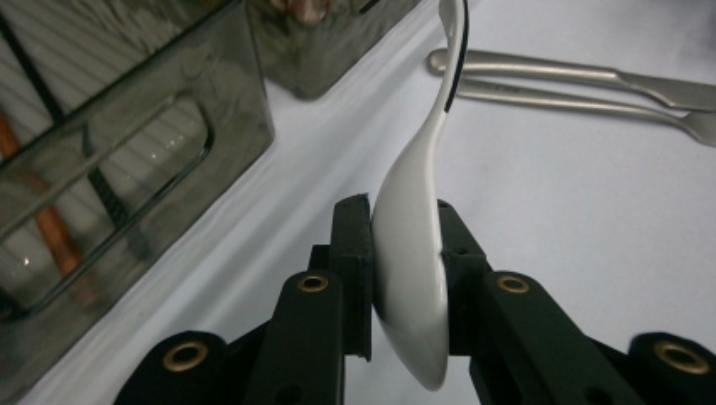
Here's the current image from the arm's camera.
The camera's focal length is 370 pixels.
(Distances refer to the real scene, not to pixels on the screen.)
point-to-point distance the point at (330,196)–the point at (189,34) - 3.4 in
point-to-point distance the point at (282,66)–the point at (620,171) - 7.0 in
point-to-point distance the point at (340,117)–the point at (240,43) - 2.9 in
